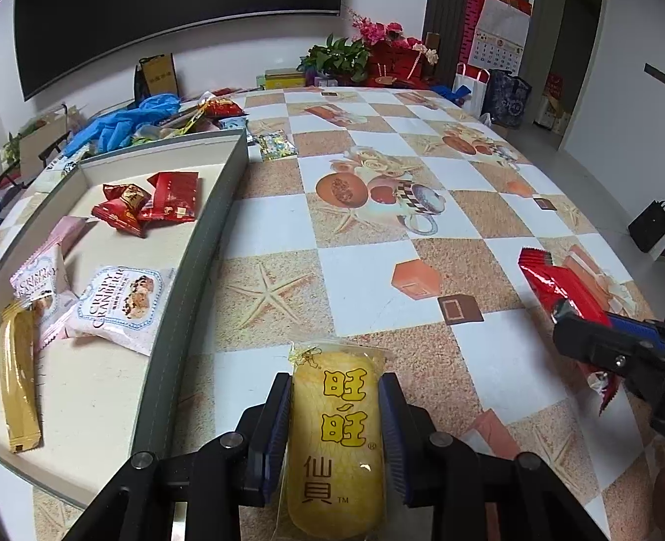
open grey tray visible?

yes

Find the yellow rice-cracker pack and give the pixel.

335,443

